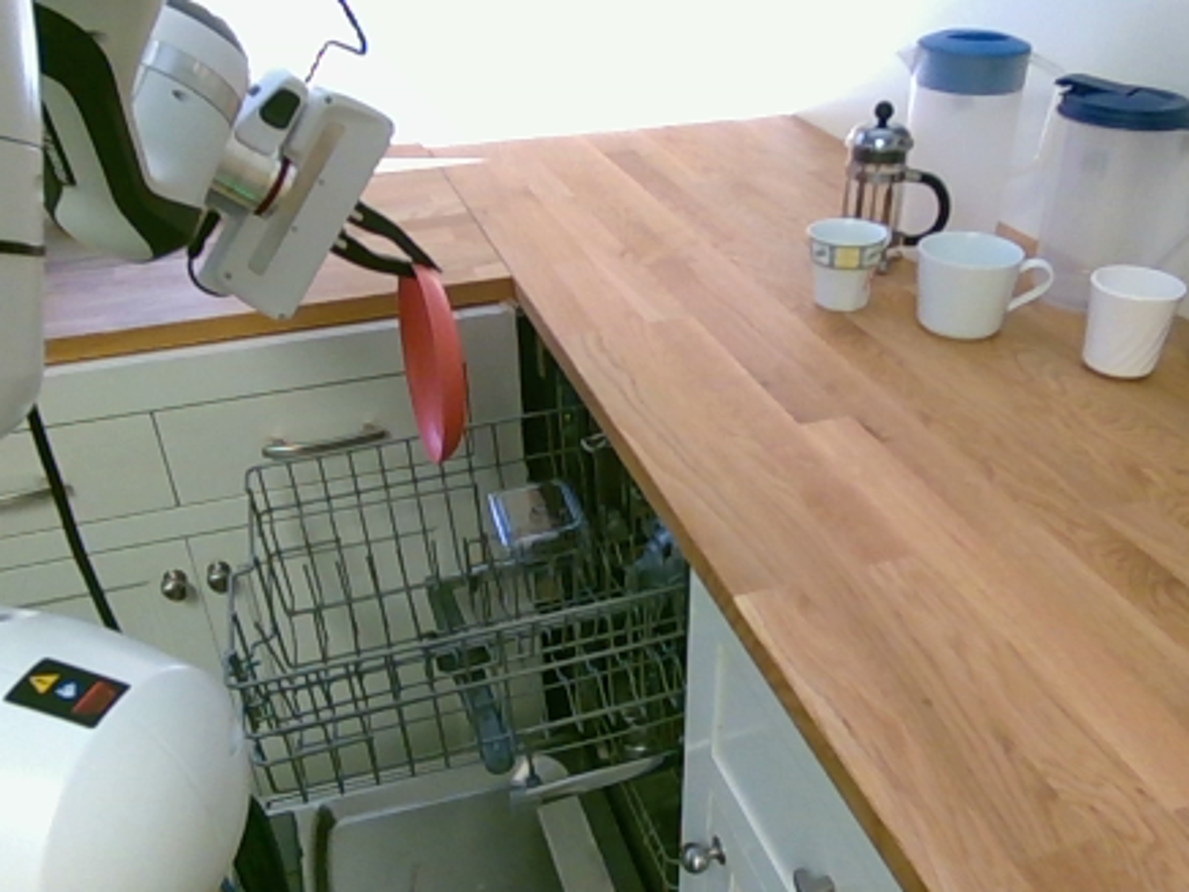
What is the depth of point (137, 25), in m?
0.564
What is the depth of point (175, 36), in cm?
70.0
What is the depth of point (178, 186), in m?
0.707
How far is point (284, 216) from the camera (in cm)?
88.1
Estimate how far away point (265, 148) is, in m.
0.828
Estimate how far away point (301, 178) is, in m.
0.873
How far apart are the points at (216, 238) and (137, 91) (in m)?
0.193
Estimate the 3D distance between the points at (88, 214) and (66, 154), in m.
0.065
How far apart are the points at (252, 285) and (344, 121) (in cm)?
15.7
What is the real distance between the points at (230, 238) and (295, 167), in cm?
8.0
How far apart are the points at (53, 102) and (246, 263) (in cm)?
30.9
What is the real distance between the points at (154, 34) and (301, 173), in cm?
18.4
